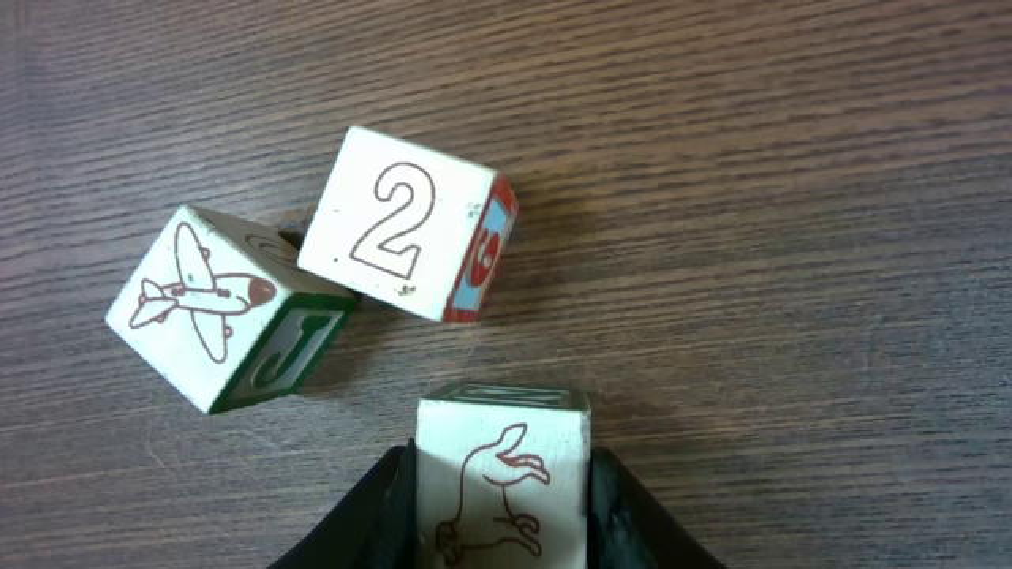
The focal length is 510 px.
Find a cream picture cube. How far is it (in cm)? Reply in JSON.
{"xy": [503, 435], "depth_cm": 8.6}
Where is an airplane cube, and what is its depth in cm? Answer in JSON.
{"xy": [230, 318], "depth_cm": 9.5}
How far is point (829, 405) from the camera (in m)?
0.106
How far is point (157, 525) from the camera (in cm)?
12.7
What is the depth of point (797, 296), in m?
0.108
